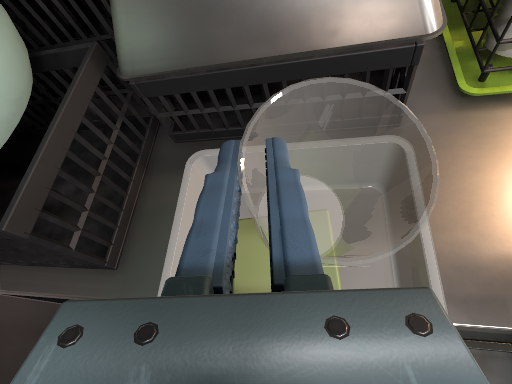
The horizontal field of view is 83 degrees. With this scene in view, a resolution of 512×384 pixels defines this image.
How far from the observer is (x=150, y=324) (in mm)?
58

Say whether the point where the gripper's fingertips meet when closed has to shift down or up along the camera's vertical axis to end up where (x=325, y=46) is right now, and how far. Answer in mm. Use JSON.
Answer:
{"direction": "up", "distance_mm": 141}

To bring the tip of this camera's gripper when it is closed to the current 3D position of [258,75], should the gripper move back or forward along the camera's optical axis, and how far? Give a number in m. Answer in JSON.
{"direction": "forward", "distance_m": 0.193}

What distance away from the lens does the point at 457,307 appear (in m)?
0.307

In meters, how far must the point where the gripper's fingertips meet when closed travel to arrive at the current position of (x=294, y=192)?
0.061

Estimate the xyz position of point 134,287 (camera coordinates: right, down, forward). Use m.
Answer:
(-0.168, 0.132, 0.402)

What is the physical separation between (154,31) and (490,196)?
44.8 cm

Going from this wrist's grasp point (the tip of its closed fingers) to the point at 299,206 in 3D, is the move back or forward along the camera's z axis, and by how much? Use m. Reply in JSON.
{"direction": "back", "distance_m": 0.061}

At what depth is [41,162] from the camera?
1.028ft

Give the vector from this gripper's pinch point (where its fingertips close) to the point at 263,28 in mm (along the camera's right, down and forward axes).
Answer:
(9, -161, 161)

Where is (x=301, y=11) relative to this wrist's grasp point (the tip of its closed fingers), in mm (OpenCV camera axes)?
(49, -170, 144)

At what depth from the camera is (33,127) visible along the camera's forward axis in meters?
0.582

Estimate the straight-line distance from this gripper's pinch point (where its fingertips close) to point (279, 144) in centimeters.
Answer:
2.0

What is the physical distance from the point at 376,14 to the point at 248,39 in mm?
138

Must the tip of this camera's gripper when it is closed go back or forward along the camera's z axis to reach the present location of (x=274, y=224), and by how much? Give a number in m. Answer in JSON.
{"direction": "back", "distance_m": 0.068}

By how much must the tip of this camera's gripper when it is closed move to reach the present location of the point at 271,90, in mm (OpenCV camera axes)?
(28, -153, 338)

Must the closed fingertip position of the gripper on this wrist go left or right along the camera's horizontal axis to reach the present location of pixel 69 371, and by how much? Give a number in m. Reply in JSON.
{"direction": "left", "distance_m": 0.032}

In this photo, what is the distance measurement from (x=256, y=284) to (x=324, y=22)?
304mm

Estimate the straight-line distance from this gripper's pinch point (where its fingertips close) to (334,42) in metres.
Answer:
0.231

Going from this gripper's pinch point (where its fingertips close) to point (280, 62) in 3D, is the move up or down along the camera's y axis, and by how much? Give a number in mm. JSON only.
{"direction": "up", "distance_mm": 129}
